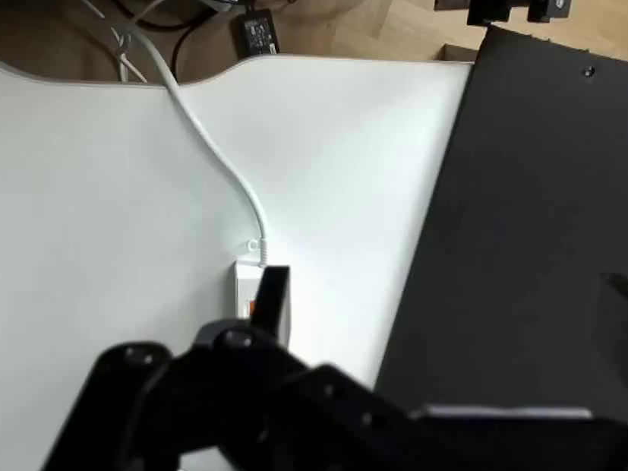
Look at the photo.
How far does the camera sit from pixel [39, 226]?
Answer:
0.524 meters
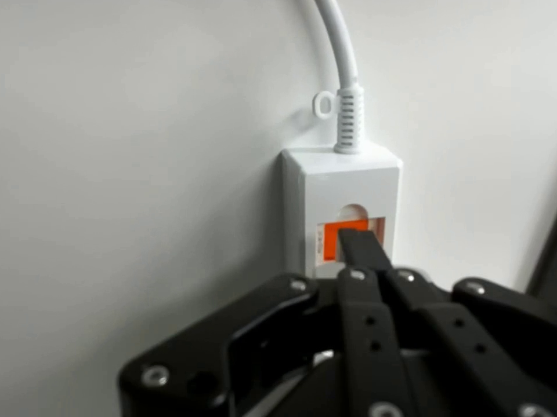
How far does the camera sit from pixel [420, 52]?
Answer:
0.210 meters
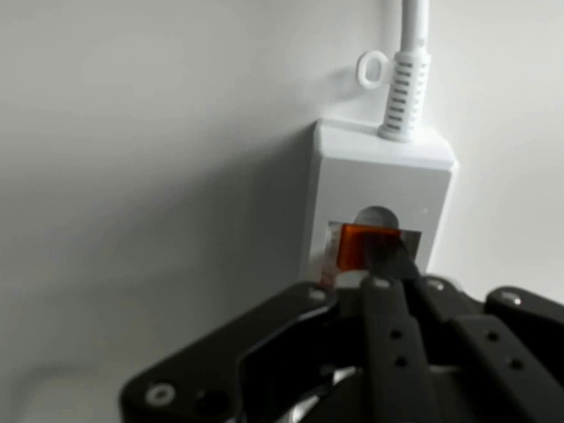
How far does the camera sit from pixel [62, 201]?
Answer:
0.217 meters
